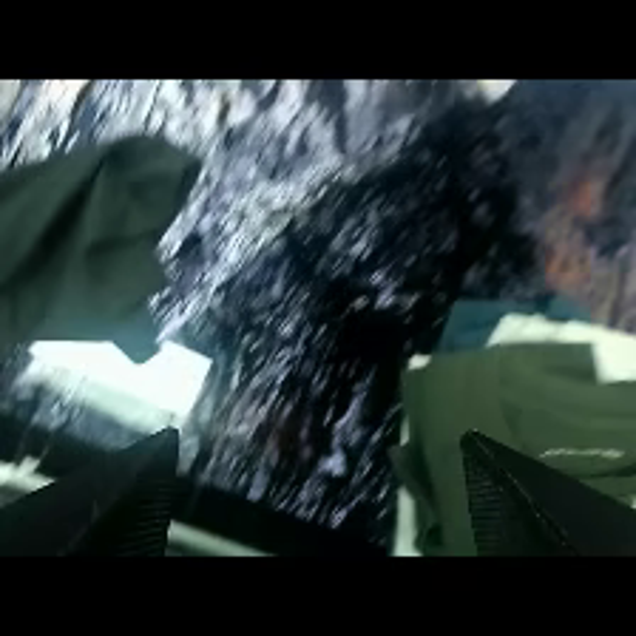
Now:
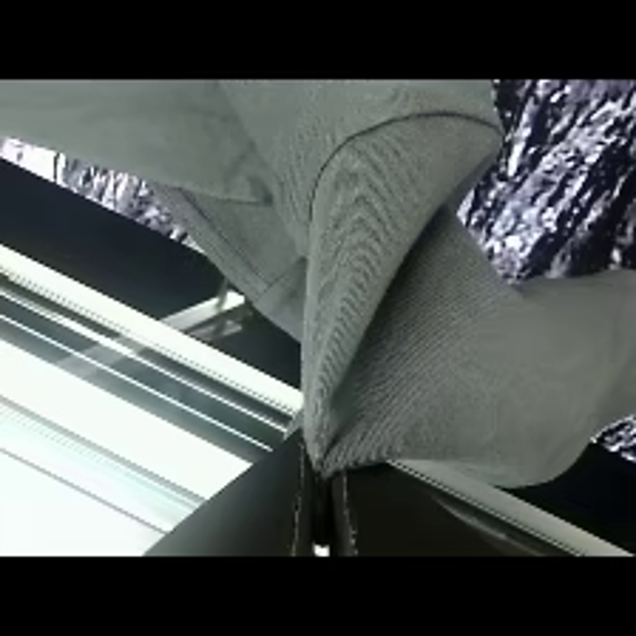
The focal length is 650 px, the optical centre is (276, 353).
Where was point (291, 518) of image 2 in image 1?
on the gripper
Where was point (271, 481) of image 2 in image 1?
on the gripper
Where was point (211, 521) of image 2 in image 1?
on the gripper
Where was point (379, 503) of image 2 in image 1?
on the gripper
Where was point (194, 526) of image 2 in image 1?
on the gripper
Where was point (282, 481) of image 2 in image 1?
on the gripper
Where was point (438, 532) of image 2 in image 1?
on the gripper
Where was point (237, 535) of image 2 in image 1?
on the gripper
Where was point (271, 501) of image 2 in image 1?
on the gripper
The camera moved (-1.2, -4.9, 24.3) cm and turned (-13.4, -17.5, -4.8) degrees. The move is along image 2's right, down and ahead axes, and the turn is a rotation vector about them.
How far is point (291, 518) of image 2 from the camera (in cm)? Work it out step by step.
Match in image 1: it moves with the camera, so can't triangulate
Depth by eye ~ 10.9 cm
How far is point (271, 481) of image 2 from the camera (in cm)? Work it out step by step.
Match in image 1: it moves with the camera, so can't triangulate
Depth by eye ~ 12.6 cm
